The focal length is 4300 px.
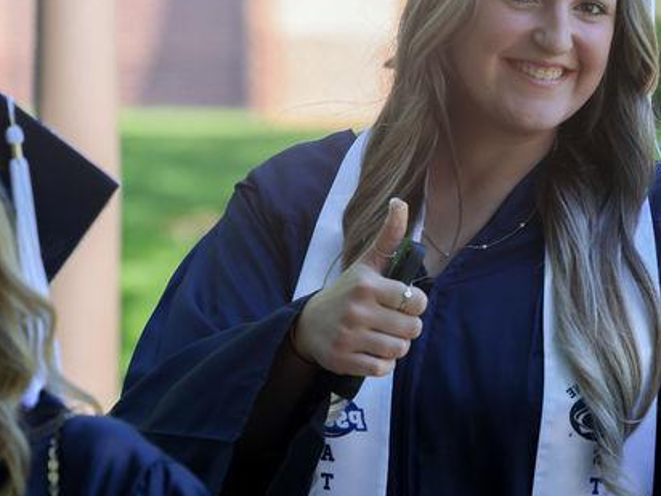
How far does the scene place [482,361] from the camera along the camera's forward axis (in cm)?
682

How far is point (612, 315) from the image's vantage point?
6.76 meters

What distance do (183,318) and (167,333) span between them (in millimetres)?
54

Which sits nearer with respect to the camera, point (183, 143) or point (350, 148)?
point (350, 148)

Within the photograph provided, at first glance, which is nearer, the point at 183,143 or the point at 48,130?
the point at 48,130

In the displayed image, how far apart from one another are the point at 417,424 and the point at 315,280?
0.37 metres

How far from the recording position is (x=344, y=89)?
5542cm

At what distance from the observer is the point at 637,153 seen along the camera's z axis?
23.1 feet

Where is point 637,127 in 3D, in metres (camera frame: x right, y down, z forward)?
(0.50, -0.20, 7.06)

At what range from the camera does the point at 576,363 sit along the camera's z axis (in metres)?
6.69

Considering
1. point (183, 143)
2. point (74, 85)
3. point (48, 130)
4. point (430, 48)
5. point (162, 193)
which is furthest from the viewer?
point (183, 143)

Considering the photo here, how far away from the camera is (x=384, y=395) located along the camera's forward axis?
22.6ft

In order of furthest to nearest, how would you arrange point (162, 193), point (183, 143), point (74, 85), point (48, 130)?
point (183, 143) → point (162, 193) → point (74, 85) → point (48, 130)

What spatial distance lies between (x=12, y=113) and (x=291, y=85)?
178 feet

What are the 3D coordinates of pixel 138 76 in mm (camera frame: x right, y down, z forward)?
(-2812, -2518, 63159)

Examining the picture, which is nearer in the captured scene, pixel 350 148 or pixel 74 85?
pixel 350 148

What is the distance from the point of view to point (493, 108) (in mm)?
6942

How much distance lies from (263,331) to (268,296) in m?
0.57

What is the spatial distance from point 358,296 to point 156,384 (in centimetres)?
77

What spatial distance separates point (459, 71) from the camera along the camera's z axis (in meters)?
7.08

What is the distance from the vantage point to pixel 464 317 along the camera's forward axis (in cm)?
689

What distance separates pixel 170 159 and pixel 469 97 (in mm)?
21519

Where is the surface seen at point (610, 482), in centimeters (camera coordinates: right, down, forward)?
(44, 37, 671)
